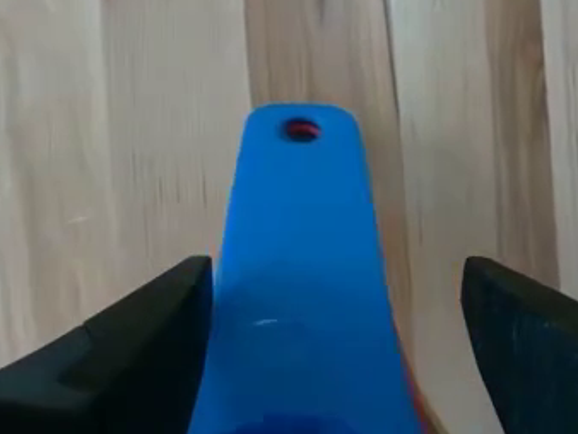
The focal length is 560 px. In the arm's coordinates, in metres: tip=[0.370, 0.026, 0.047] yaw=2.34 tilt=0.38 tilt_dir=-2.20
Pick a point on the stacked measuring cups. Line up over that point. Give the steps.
Stacked measuring cups: pixel (308, 322)
Where the gripper would land: (345, 284)
Gap right in the image ≈ -0.006 m
Gap up in the image ≈ -0.005 m
Image right, in the arm's axes = (cos(yaw), sin(yaw)) = (cos(2.34), sin(2.34)) = (-0.696, 0.718)
Image up, in the arm's axes = (-sin(yaw), cos(yaw)) = (-0.718, -0.696)
Move = gap right · image right + gap up · image up = -0.006 · (-0.696, 0.718) + (-0.005) · (-0.718, -0.696) = (0.008, -0.001) m
Target = tip + move = (0.370, 0.026) + (0.008, -0.001) = (0.378, 0.025) m
Length of the move = √(0.008² + (-0.001)²) = 0.008 m
Lined up to begin with (within 0.02 m)? 0.008 < 0.02, so yes
